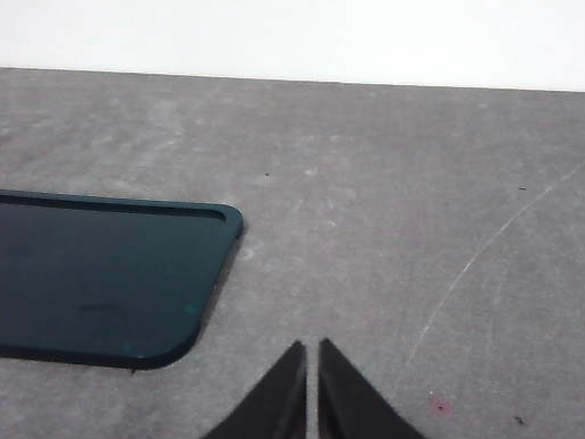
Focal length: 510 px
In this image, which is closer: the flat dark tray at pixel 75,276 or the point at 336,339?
The point at 336,339 is nearer the lens.
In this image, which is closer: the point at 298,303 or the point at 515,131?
The point at 298,303 is nearer the lens.
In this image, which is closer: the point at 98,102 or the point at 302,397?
The point at 302,397 is nearer the lens.
